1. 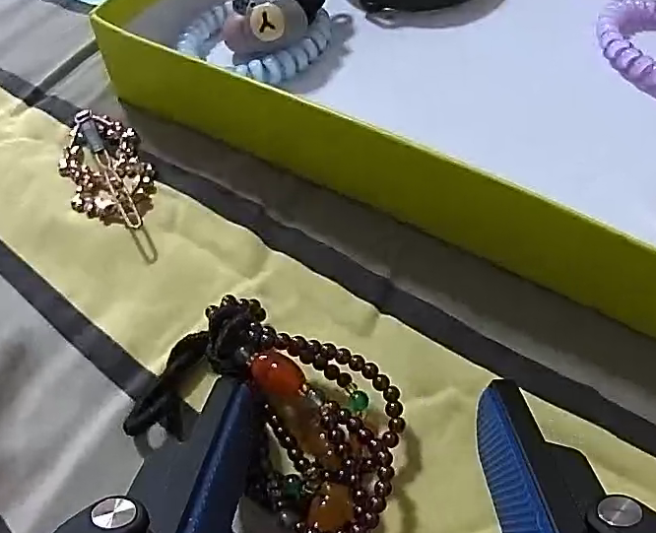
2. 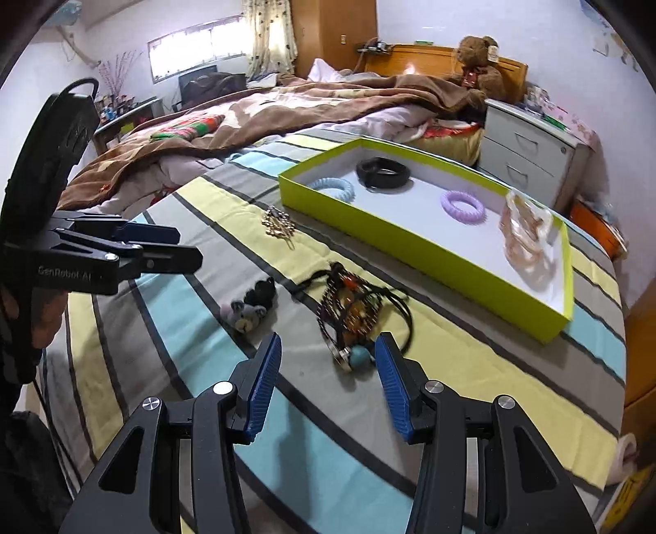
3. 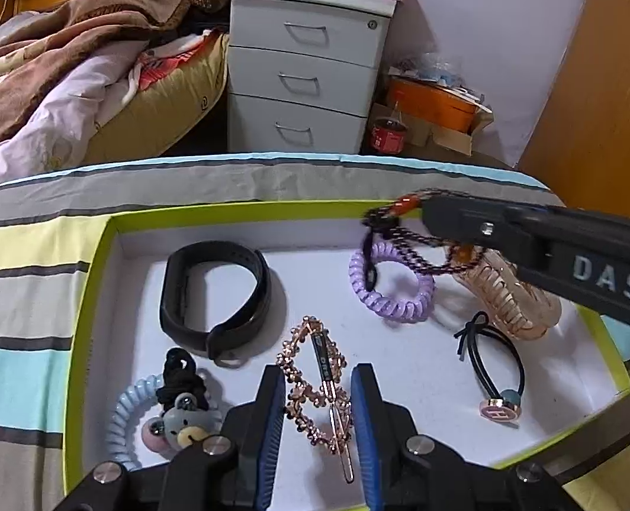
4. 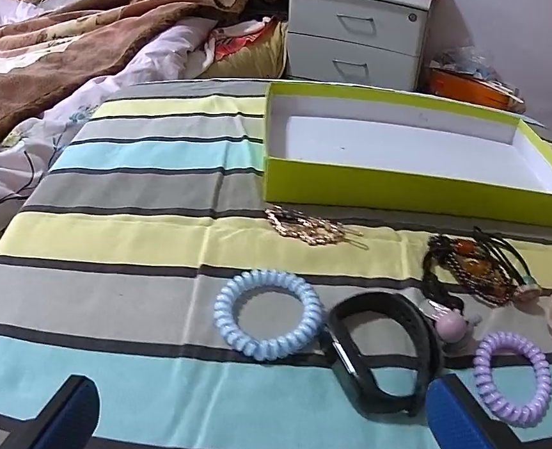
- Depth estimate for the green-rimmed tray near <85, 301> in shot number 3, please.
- Around 138 millimeters.
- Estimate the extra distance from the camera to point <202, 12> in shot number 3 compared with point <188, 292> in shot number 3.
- Around 615 millimeters.
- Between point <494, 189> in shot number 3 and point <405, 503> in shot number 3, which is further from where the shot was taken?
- Point <494, 189> in shot number 3.
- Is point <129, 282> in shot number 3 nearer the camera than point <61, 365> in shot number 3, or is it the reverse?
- Point <61, 365> in shot number 3.
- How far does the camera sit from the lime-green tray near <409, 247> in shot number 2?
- Around 173 millimeters.
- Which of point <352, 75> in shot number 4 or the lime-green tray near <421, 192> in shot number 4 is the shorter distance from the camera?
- The lime-green tray near <421, 192> in shot number 4.
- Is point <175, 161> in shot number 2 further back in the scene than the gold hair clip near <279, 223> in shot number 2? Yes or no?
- Yes.
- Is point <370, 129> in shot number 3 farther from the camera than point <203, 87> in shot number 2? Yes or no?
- No.
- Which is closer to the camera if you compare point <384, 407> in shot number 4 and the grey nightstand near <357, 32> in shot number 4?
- Point <384, 407> in shot number 4.
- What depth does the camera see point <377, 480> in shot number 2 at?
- Around 94 millimeters.
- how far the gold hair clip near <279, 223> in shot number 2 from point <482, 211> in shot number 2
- Around 206 millimeters.
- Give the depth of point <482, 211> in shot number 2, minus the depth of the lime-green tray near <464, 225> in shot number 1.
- 85 millimeters.
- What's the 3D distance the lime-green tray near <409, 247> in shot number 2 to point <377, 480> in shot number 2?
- Around 149 millimeters.
